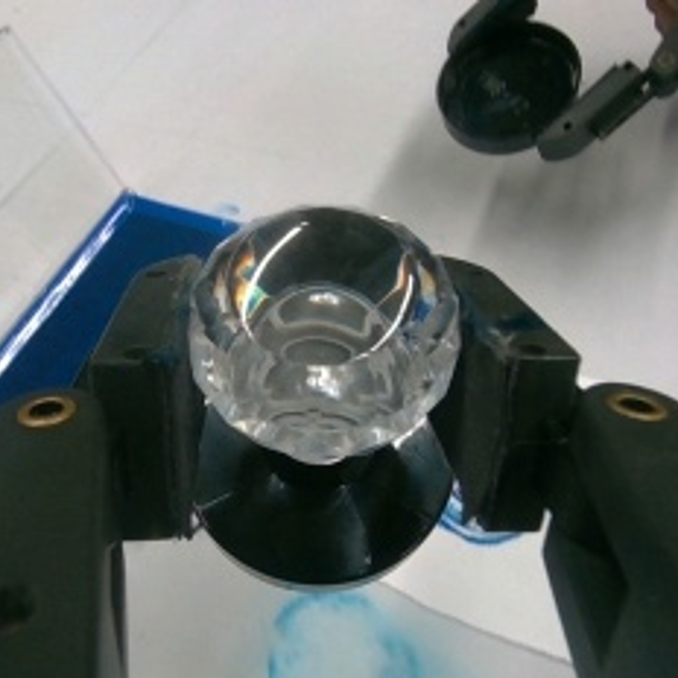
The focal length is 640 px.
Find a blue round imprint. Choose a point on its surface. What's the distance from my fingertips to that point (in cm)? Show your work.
Where the fingertips would meet: at (306, 324), depth: about 10.8 cm
Blue round imprint: at (340, 659), depth: about 19.5 cm
Ahead = object depth - fingertip depth = 19.5 - 10.8 = 8.7 cm
Right of the fingertips: about 1.4 cm
Down from the fingertips: about 10.0 cm
Straight-line distance = sqrt(ahead^2 + right^2 + down^2) = sqrt(8.7^2 + 1.4^2 + 10.0^2) = 13.3 cm
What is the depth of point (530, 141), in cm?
24.9
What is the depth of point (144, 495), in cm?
8.5
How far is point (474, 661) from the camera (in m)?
0.192
